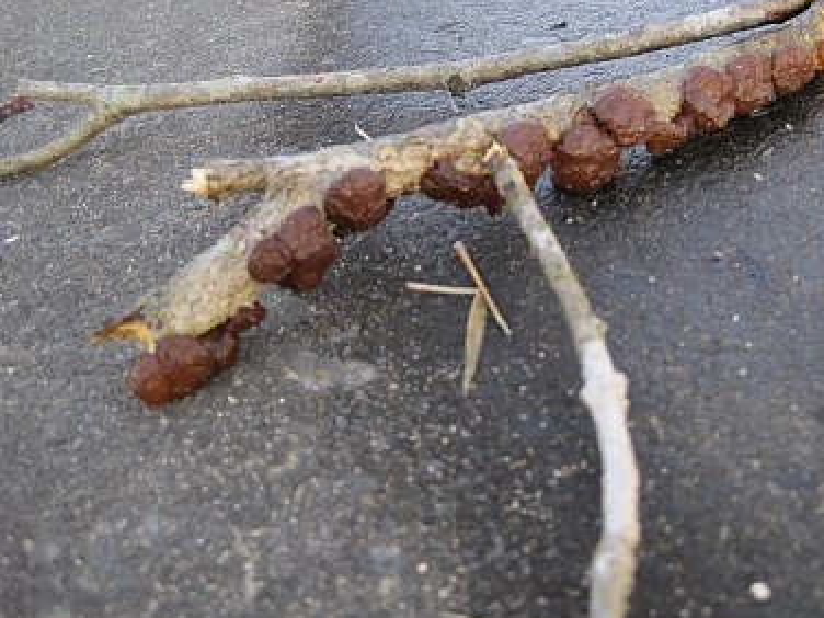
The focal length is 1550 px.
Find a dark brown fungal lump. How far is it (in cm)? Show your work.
Location: (461, 187)
Endpoints: (421, 176), (502, 202)
Apparent size = sqrt((502 - 421)^2 + (202 - 176)^2) = 85 px
Real size: about 2.0 cm
Depth = focal length * real size / apparent size = 1550 * 2.0 / 85 = 36.5 cm
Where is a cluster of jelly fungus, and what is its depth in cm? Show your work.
Location: (189, 360)
Endpoints: (134, 393), (264, 314)
Apparent size = sqrt((264 - 134)^2 + (393 - 314)^2) = 152 px
Real size: about 3.4 cm
Depth = focal length * real size / apparent size = 1550 * 3.4 / 152 = 34.7 cm
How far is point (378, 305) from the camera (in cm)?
37.7
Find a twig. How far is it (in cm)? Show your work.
Location: (481, 285)
Endpoints: (456, 242), (509, 334)
Apparent size = sqrt((509 - 456)^2 + (334 - 242)^2) = 106 px
Real size: about 2.6 cm
Depth = focal length * real size / apparent size = 1550 * 2.6 / 106 = 38.0 cm
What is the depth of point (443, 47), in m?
0.488
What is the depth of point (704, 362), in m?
0.350
